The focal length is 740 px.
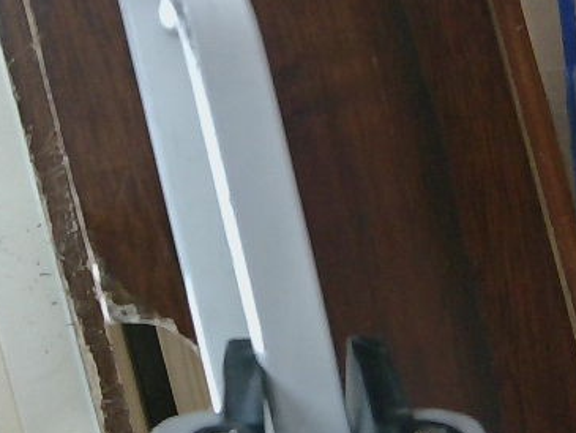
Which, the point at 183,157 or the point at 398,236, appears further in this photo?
the point at 398,236

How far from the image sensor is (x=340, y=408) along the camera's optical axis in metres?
0.138

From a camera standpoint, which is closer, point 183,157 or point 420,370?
point 183,157

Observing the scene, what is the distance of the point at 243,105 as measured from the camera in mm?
130

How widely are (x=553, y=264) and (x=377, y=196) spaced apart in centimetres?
14.7

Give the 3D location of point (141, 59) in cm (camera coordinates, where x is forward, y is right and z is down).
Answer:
(14.9, -3.0, -3.2)

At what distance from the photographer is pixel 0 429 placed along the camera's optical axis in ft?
0.895

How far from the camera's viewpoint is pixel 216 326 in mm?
153

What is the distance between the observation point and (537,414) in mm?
306

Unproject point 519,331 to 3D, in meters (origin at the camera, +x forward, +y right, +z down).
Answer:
(0.305, 0.093, 0.046)

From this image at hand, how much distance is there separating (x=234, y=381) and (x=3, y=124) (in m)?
0.181

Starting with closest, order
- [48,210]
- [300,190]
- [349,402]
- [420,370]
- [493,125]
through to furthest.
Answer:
[349,402] → [300,190] → [420,370] → [48,210] → [493,125]

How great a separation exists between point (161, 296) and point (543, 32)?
0.680ft

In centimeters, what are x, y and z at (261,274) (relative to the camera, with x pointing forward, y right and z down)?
(13.2, -0.5, 1.0)

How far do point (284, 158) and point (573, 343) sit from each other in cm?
22.1

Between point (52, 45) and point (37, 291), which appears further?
point (37, 291)

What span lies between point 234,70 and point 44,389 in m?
0.190

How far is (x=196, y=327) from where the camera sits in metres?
0.156

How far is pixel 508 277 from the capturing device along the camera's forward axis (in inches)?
11.97

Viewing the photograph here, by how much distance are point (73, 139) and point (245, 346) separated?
0.186ft

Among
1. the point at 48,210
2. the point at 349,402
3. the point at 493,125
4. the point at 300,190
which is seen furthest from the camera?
the point at 493,125

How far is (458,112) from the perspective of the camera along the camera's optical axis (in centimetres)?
30.0

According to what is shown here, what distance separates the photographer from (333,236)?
187 mm
